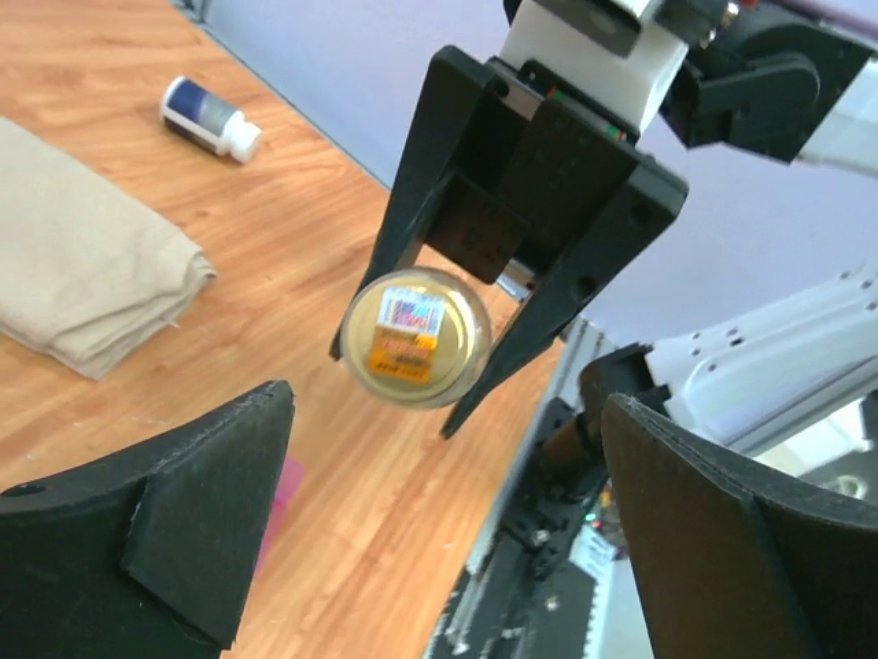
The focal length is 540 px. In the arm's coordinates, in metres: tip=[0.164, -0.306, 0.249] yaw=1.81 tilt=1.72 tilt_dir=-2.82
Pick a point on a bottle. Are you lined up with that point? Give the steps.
Bottle: pixel (412, 337)
Spot straight below the gripper: below the picture
Offset right in the picture ~ -0.014 m
Offset up in the picture ~ 0.014 m
Picture right, in the arm's axes = (cos(yaw), sin(yaw)) = (cos(1.81), sin(1.81)) = (-0.237, 0.972)
Picture up, in the arm's axes = (-sin(yaw), cos(yaw)) = (-0.972, -0.237)
Move = offset right * picture right + offset up * picture up = -0.014 * (-0.237, 0.972) + 0.014 * (-0.972, -0.237) = (-0.010, -0.017) m
New position = tip + move = (0.164, -0.306) + (-0.010, -0.017) = (0.154, -0.323) m
Length of the move = sqrt((-0.010)**2 + (-0.017)**2) = 0.01972 m
Lined up (within 0.02 m)? 0.01972 < 0.02, so yes
